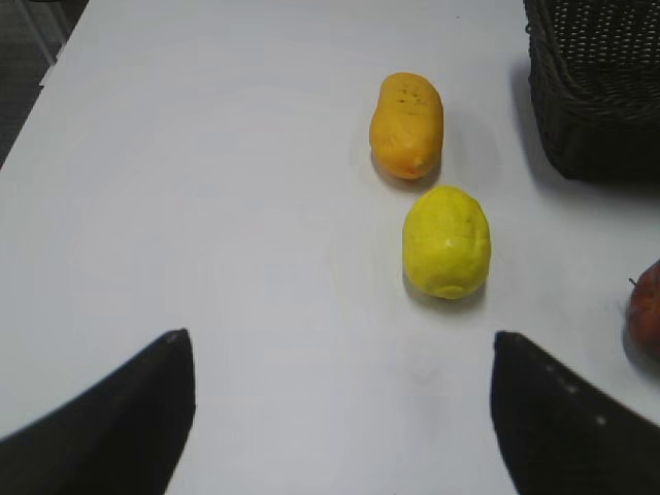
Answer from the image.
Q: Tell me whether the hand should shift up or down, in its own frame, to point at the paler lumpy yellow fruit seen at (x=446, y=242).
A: down
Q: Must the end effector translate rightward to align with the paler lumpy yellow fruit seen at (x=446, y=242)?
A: yes
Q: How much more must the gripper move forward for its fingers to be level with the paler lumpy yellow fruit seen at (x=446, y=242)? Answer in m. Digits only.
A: 0.170
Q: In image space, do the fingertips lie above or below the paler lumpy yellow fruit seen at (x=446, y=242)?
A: below
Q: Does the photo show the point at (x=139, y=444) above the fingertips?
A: no
